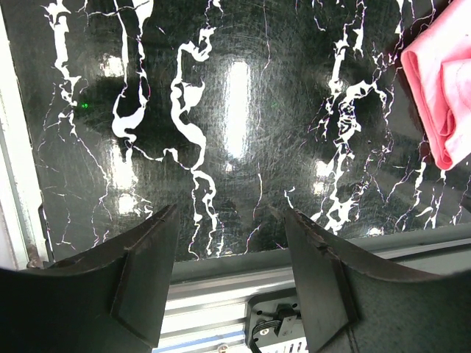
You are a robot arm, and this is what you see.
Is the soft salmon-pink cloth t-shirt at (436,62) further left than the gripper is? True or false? false
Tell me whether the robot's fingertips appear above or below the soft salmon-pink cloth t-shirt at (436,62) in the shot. Below.
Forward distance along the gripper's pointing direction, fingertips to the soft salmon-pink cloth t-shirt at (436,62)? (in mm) About 153 mm.
